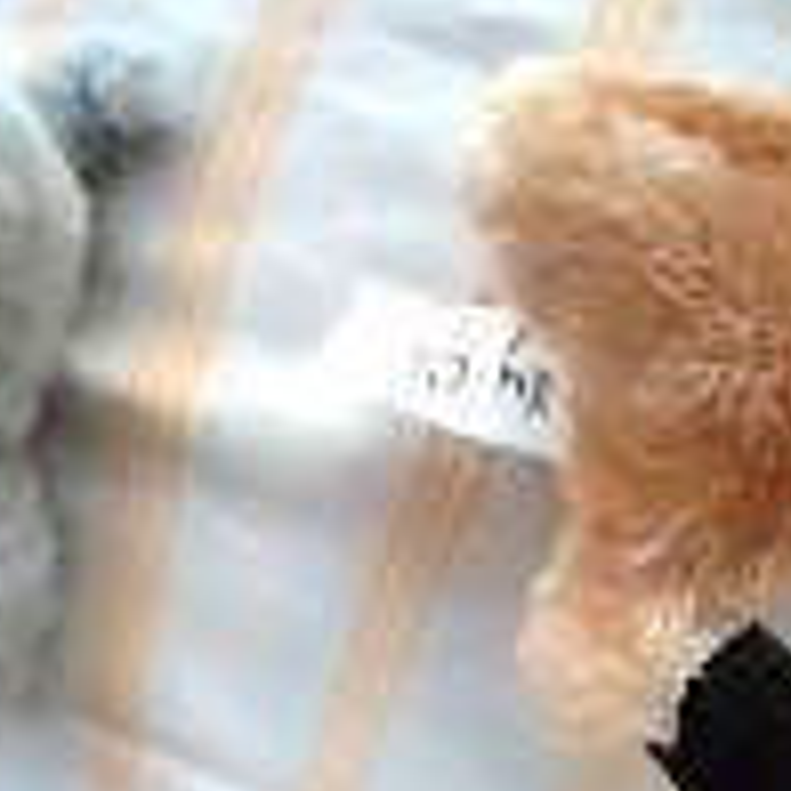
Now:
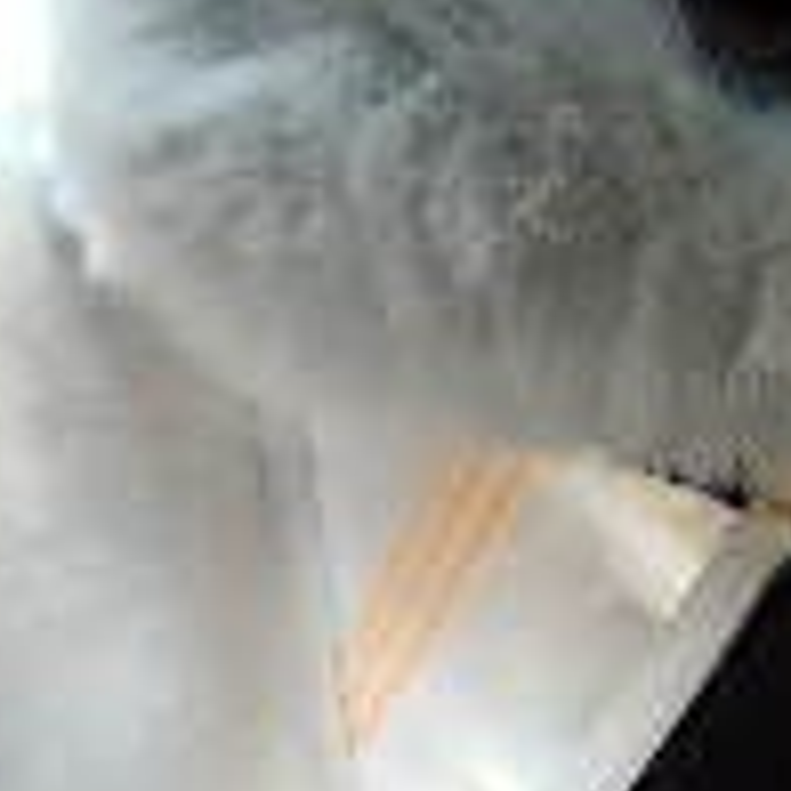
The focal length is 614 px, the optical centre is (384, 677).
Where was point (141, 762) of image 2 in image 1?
out of view
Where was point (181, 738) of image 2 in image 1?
out of view
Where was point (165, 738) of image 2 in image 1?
out of view
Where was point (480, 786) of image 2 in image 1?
out of view
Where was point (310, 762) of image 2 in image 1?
out of view
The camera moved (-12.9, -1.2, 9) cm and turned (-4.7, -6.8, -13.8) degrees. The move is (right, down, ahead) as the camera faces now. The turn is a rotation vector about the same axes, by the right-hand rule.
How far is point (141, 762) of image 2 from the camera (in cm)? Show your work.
Match in image 1: out of view, so can't triangulate
Depth ≈ 8.0 cm
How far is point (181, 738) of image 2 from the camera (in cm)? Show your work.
Match in image 1: out of view, so can't triangulate
Depth ≈ 8.8 cm
